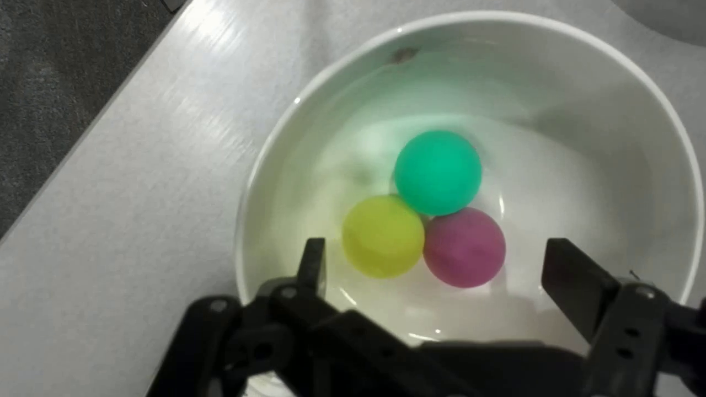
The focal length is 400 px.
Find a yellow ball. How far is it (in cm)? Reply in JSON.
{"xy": [383, 227], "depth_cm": 18.1}
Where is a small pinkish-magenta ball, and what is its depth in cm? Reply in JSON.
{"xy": [464, 240], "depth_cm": 17.8}
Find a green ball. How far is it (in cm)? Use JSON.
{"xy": [437, 167], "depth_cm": 16.5}
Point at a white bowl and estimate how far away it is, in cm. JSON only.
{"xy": [503, 78], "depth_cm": 16.2}
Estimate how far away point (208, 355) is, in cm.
9.0
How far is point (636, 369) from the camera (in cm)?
7.9
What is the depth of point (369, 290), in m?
0.211
